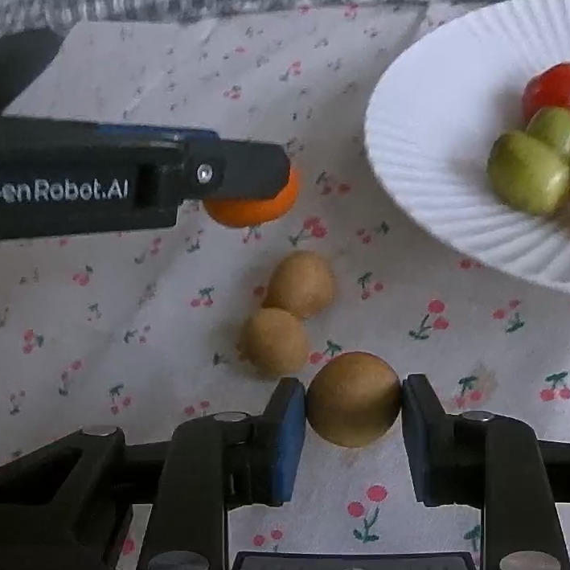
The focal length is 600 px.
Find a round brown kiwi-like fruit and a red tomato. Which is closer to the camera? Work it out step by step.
Round brown kiwi-like fruit: pixel (352, 399), depth ≈ 13.0 cm
Red tomato: pixel (566, 84), depth ≈ 24.3 cm
Compare the depths: 13.0 < 24.3
Closer to the camera: round brown kiwi-like fruit
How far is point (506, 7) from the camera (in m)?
0.30
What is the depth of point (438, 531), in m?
0.16
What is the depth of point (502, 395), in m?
0.19
